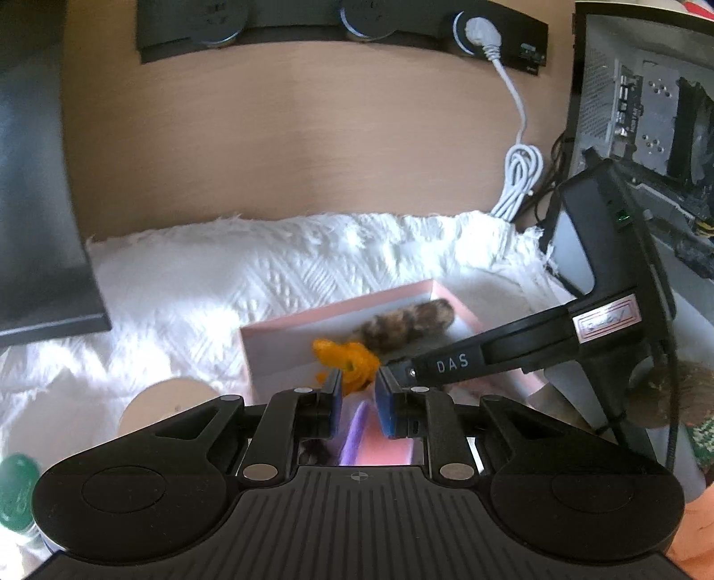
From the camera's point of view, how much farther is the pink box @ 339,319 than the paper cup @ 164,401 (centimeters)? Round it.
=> 13
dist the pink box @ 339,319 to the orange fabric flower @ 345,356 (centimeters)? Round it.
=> 4
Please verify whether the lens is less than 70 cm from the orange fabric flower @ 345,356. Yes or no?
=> yes
